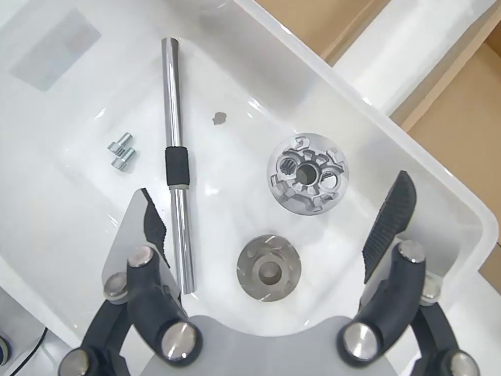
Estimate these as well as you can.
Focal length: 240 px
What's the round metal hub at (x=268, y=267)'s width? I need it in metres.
0.056 metres.

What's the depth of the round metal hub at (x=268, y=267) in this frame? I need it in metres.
0.210 metres.

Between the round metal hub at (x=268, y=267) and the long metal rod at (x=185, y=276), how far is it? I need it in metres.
0.070 metres.

